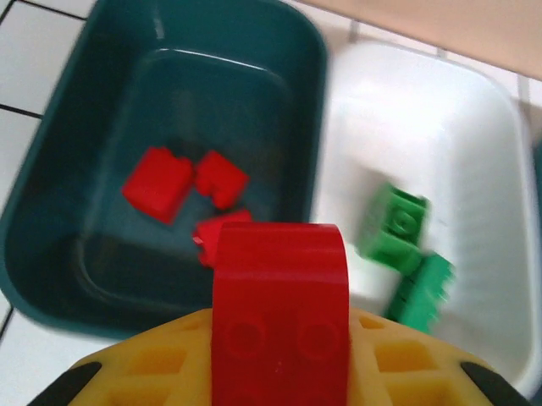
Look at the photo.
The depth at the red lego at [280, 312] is 6 cm.
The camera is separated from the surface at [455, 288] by 27 cm.
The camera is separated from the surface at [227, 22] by 26 cm.
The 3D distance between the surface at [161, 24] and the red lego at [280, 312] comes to 27 cm.
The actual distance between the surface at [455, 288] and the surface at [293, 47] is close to 23 cm.
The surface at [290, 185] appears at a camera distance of 26 cm.
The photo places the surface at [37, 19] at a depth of 28 cm.
